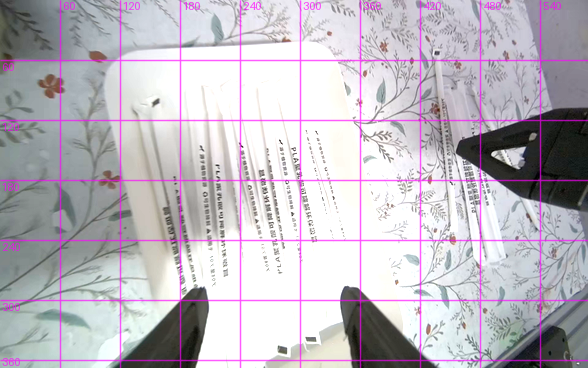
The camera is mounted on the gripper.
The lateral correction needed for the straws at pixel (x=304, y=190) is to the right.
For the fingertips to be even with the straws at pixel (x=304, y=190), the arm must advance 11.4 centimeters.
